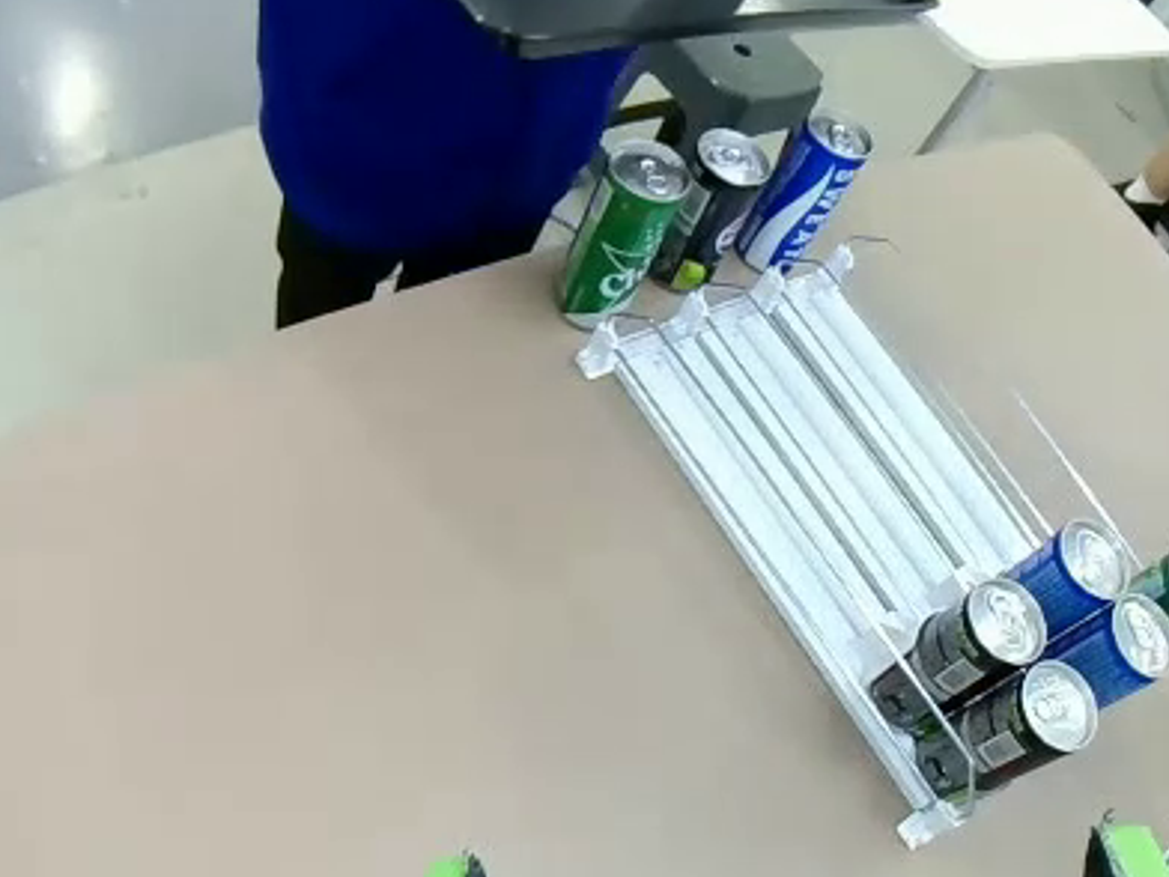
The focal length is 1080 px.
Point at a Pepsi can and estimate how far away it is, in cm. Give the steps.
Position in the image: (1078, 568)
Edges: (1049, 538), (1097, 613)
Size in the image = √((1097 − 1049)² + (613 − 538)²) = 89 px
True size ≈ 5.2 cm
Distance = focal length × true size / size in the image = 1080 × 5.2 / 89 = 63.1 cm
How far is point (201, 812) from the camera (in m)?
0.489
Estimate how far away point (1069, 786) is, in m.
0.701
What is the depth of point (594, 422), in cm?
67.7
